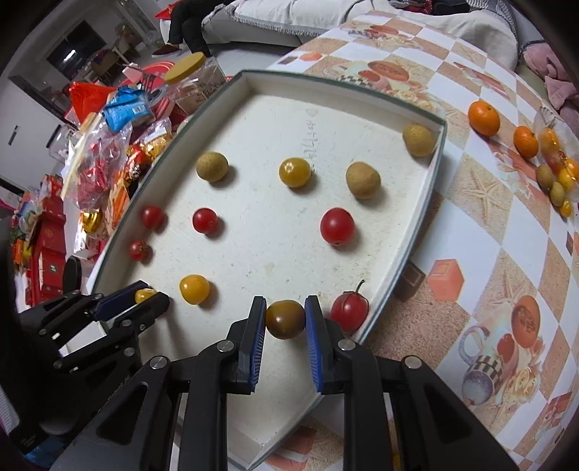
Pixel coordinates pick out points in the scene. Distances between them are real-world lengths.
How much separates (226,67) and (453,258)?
70.45 inches

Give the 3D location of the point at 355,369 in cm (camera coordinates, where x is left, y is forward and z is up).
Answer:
(-2.4, 6.4, -4.1)

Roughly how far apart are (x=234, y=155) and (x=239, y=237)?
0.080m

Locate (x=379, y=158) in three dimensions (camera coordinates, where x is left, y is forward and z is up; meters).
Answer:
(-0.075, 0.155, 0.070)

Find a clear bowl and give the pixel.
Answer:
[557, 144]

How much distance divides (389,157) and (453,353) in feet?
0.513

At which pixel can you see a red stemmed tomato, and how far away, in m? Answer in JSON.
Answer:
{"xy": [349, 311], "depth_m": 0.117}

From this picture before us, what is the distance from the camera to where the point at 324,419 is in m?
0.121

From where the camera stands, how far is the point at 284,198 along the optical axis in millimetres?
162

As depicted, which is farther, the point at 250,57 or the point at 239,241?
the point at 250,57

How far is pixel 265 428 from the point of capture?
0.124 meters

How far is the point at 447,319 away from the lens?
11.7 centimetres

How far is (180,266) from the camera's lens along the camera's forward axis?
6.71 inches

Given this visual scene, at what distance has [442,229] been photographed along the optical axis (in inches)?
5.23

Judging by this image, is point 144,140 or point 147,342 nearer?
point 147,342

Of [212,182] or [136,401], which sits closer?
[136,401]

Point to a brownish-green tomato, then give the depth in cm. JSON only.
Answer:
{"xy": [284, 319], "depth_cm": 11.8}

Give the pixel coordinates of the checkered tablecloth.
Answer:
(507, 225)

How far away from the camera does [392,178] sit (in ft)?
0.487

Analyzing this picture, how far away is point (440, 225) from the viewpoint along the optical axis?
0.439ft

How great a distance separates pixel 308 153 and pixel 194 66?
39.5 cm
